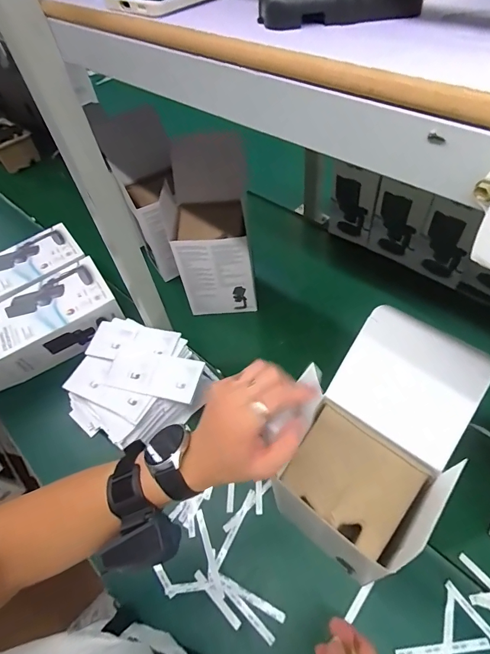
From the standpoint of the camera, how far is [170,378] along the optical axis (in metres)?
0.67

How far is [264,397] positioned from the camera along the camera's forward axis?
0.34m

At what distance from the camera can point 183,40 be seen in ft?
0.80

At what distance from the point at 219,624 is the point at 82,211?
1732 mm

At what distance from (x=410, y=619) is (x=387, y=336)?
0.39 m

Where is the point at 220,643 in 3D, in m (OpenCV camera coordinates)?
(-0.030, 0.408, 0.547)

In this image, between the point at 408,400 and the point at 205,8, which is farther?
the point at 408,400

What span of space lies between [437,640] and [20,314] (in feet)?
2.82

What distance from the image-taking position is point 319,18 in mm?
220

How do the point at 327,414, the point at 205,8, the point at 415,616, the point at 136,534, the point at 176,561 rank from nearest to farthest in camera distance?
the point at 205,8 < the point at 136,534 < the point at 327,414 < the point at 415,616 < the point at 176,561

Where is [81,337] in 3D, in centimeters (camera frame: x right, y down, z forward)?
(-33.8, 1.7, 79.8)

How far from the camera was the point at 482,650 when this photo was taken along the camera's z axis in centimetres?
51.5

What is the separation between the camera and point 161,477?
365 millimetres

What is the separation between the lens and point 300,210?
1.05 meters

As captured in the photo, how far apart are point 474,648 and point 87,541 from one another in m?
0.50

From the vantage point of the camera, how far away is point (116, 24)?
288mm

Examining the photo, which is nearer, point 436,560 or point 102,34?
point 102,34

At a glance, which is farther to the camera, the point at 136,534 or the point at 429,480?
the point at 429,480

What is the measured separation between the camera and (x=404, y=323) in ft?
1.46

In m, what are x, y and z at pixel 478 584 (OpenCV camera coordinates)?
(0.323, 0.348, 0.551)

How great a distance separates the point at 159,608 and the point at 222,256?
55.1cm

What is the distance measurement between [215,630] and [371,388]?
39.1 cm

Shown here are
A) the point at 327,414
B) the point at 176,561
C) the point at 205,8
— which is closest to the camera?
the point at 205,8
